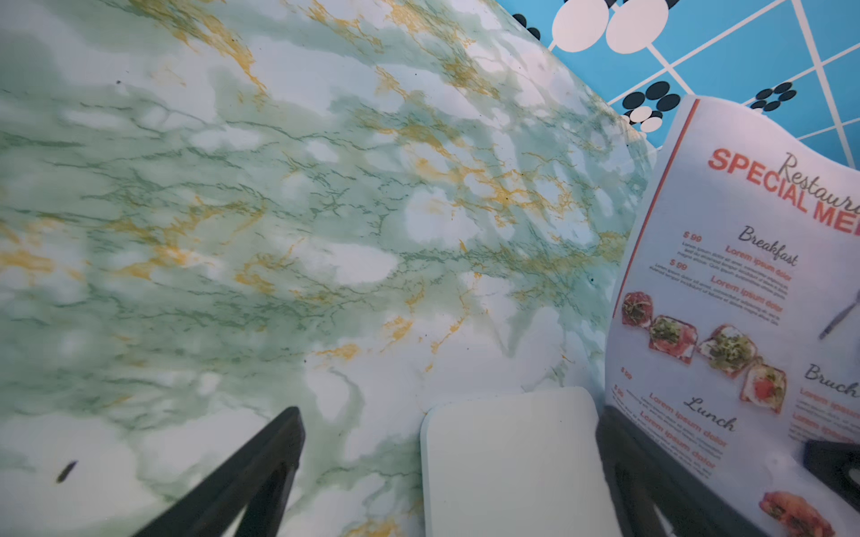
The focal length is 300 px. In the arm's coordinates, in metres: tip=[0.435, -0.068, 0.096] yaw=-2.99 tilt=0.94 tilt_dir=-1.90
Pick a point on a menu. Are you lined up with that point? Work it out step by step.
Menu: at (733, 342)
Going straight down, the gripper lands at: (363, 398)
Gap right in the image ≈ 0.183 m
Gap up in the image ≈ 0.027 m
Image right, in the arm's axes = (cos(yaw), sin(yaw)) = (cos(-2.99), sin(-2.99)) = (-0.989, -0.151)
Image up, in the arm's axes = (-sin(yaw), cos(yaw)) = (0.151, -0.989)
Move = gap right × image right + gap up × image up = 0.183 × (-0.989, -0.151) + 0.027 × (0.151, -0.989) = (-0.177, -0.054) m
Target = tip + move = (0.435, -0.068) + (-0.177, -0.054) = (0.258, -0.122) m
Length of the move = √((-0.177)² + (-0.054)²) = 0.185 m
Lined up (within 0.02 m)? 0.185 ≥ 0.02, so no
